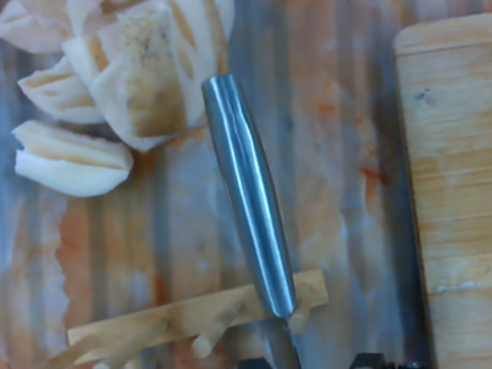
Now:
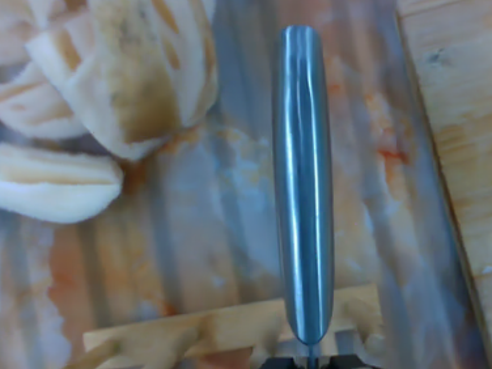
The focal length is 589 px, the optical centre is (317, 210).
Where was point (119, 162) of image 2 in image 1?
[131, 150]
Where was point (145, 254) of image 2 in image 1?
[144, 233]
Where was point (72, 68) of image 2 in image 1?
[99, 69]
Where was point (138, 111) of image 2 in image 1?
[150, 114]
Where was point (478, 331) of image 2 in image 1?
[427, 342]
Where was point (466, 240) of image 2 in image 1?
[426, 261]
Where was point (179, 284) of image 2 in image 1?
[170, 263]
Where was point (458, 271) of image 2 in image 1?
[416, 287]
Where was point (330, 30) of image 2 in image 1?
[333, 56]
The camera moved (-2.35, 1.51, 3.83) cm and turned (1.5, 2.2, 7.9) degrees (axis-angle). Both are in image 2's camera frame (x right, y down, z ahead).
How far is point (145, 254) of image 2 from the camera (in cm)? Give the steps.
In image 1: (144, 233)
Lens distortion: small
Corrected for the turn = (144, 233) rotated by (-1.5, -2.2, -7.9) degrees = (125, 274)
Shift in x = 125 - 145 = -20 px
Pixels from centre = 125 - 317 = -192 px
Depth = (focal length × move right - pixels from centre × move ahead) / shift = (589 × (-2.35) - (-192) × 3.83) / (-20) = (-1384.15 - (-735.36)) / (-20) = -648.79 / (-20) = 32.4 cm
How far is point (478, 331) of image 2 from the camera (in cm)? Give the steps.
In image 1: (427, 342)
Lens distortion: small
Corrected for the turn = (427, 342) rotated by (-1.5, -2.2, -7.9) degrees = (422, 342)
Shift in x = 422 - 478 = -56 px
Pixels from centre = 422 - 317 = 105 px
Depth = (focal length × move right - pixels from centre × move ahead) / shift = (589 × (-2.35) - 105 × 3.83) / (-56) = (-1384.15 - 402.15) / (-56) = -1786.3 / (-56) = 31.9 cm
